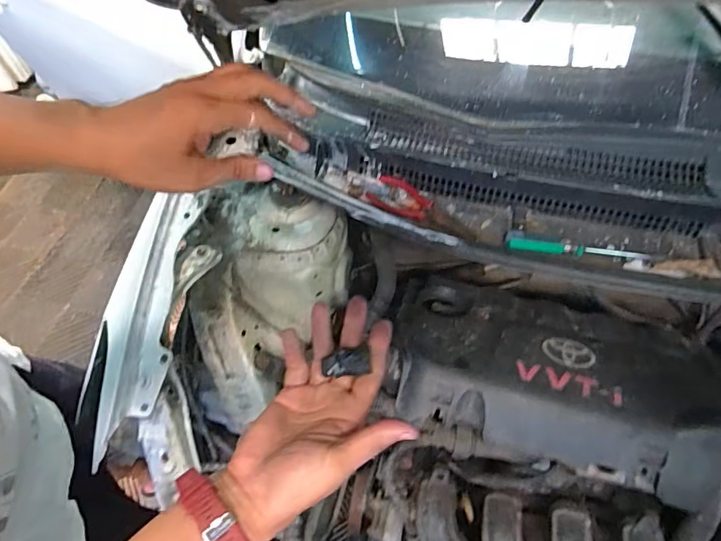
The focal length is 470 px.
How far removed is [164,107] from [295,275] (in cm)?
38.3

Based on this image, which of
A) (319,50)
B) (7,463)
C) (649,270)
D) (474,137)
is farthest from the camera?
(319,50)

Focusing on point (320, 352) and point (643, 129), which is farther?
point (643, 129)

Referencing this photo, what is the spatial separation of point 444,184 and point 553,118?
0.167 metres

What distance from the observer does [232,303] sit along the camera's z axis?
720mm

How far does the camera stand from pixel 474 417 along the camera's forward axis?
0.590 meters

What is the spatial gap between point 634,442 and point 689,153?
1.162 feet

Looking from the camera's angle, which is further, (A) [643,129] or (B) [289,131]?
(A) [643,129]

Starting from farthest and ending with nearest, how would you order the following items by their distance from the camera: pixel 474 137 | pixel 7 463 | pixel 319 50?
1. pixel 319 50
2. pixel 474 137
3. pixel 7 463

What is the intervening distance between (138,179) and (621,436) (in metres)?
0.576

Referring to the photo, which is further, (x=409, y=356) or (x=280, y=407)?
(x=409, y=356)

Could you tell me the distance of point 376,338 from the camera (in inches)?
15.78

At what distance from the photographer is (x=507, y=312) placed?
68.9 centimetres

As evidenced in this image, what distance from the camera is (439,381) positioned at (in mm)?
599

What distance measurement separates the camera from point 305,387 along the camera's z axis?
40.5 centimetres

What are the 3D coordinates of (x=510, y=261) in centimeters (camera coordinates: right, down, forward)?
(17.4, -1.1, 54.0)

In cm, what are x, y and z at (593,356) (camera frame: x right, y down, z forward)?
(29.9, 11.0, 59.9)

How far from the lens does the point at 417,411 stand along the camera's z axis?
60.0cm

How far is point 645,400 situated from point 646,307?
0.421 meters

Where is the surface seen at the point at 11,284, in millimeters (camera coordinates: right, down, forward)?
(-1248, 51, 1666)

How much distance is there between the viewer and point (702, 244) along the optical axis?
1.810 ft

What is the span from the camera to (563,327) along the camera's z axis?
66.9 cm

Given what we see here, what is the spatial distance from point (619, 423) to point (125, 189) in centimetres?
198.5
